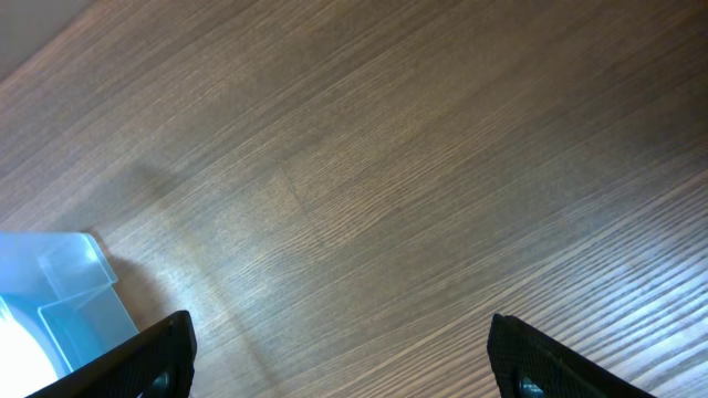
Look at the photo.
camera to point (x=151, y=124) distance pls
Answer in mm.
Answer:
I'd estimate 394 mm.
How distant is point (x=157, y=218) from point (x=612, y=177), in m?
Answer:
My estimate is 0.458 m.
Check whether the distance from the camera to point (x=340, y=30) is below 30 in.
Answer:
Yes.
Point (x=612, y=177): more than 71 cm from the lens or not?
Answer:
No.
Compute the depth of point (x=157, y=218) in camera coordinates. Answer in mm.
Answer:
Point (x=157, y=218) sits about 392 mm away.
